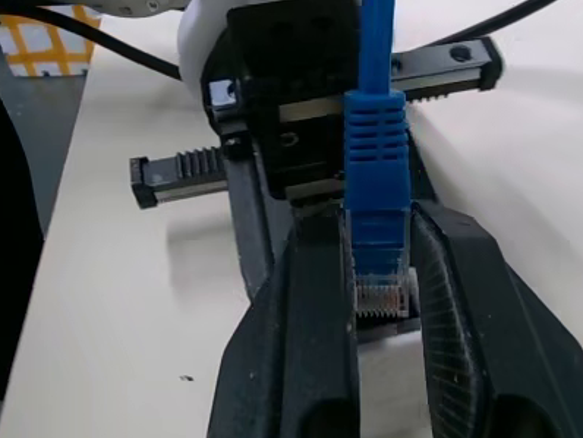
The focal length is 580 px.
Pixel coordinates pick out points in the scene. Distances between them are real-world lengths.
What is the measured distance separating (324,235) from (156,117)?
18.4 cm

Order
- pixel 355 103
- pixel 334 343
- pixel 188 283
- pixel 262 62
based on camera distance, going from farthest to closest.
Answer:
pixel 188 283
pixel 262 62
pixel 355 103
pixel 334 343

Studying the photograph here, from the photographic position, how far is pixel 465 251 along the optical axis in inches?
3.01

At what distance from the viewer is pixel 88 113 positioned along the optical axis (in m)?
0.26

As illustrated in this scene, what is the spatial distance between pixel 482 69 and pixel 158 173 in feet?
0.30

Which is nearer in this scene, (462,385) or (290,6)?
(462,385)

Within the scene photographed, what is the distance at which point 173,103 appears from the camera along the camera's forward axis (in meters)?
0.26

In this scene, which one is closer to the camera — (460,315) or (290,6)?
(460,315)

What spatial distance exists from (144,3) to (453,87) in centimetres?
12.5

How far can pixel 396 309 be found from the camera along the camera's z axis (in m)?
0.11

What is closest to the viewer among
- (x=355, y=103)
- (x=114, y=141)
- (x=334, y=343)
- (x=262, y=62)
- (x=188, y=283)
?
(x=334, y=343)

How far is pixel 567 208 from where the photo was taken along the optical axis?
19.5 centimetres

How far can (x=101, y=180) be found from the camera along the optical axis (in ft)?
0.73

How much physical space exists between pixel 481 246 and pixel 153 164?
0.365 ft

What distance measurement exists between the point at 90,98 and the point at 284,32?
0.16 m

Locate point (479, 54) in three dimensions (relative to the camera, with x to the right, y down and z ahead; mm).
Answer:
(49, -43, 146)

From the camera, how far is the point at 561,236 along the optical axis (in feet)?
0.61

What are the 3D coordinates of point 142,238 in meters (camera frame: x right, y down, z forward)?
(-0.050, 0.006, 0.199)

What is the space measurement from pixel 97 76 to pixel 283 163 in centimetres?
16.7

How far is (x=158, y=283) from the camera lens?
183 mm

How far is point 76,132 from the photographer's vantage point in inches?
9.71

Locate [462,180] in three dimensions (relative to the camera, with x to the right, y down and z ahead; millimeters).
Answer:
(63, -14, 210)
